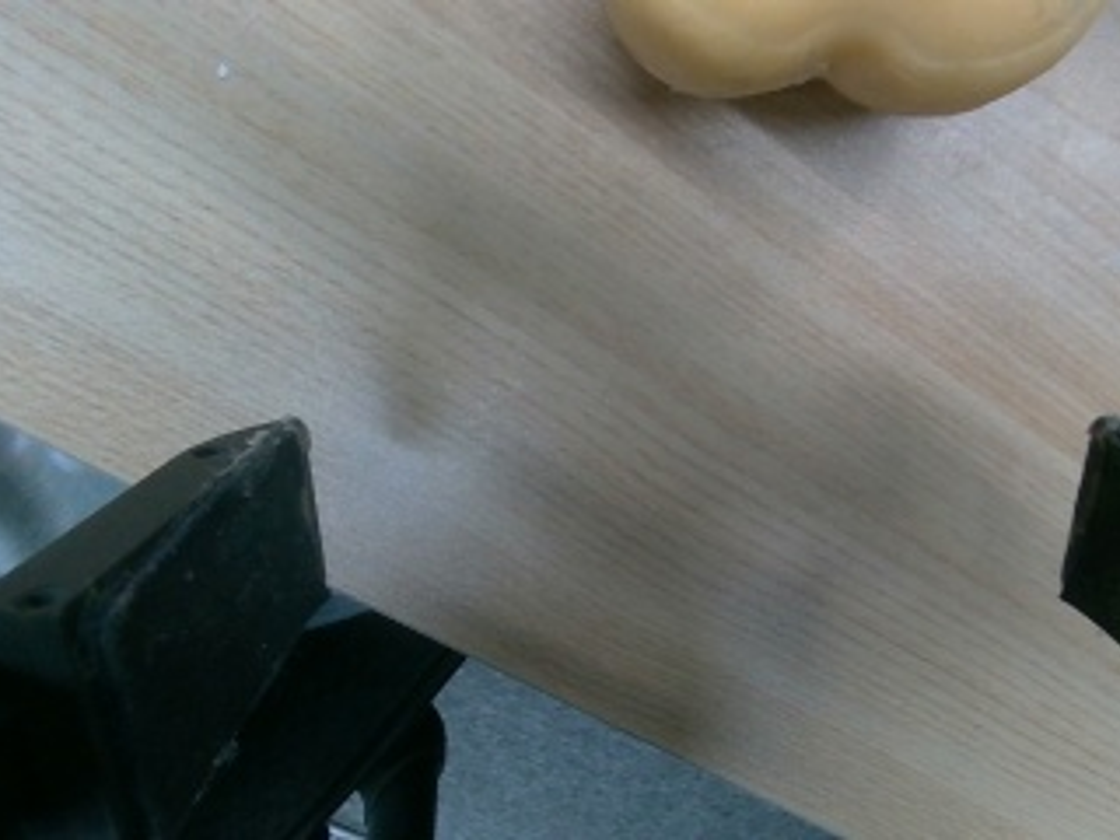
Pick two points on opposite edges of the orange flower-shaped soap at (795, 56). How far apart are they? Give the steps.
Real size: about 4.3 cm
Edges: (635, 56), (1058, 56)
Size in the image = 1058 - 635 = 423 px
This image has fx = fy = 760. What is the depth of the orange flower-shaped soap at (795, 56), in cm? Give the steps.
Distance = focal length * real size / size in the image = 760 * 4.3 / 423 = 7.7 cm
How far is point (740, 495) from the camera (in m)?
0.120
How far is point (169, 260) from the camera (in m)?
0.106
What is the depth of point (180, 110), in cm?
9.9
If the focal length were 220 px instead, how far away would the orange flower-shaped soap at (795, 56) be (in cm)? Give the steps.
Distance = focal length * real size / size in the image = 220 * 4.3 / 423 = 2.2 cm
